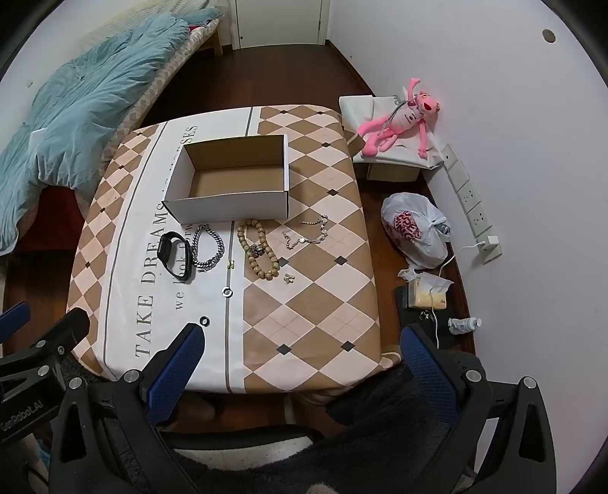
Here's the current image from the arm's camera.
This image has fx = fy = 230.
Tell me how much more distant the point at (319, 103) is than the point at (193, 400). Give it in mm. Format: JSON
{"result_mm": 635}

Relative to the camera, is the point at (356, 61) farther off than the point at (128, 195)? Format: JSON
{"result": true}

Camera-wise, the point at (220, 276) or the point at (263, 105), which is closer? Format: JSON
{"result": "point at (220, 276)"}

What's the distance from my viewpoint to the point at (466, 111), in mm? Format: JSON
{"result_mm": 513}

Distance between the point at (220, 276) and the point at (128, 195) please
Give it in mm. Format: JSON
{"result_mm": 284}

